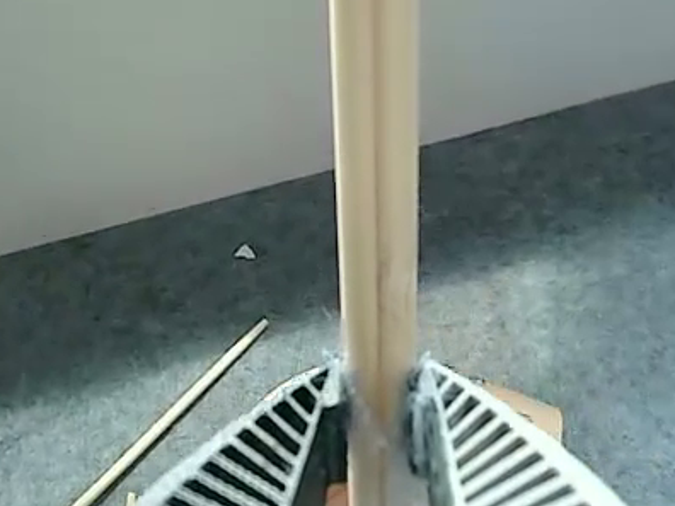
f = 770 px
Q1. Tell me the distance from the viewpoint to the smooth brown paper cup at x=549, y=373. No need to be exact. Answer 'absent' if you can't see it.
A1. absent

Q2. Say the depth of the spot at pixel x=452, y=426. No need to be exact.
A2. Around 4 inches.

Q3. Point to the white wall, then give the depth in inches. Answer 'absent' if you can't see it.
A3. x=79, y=45, 14 inches

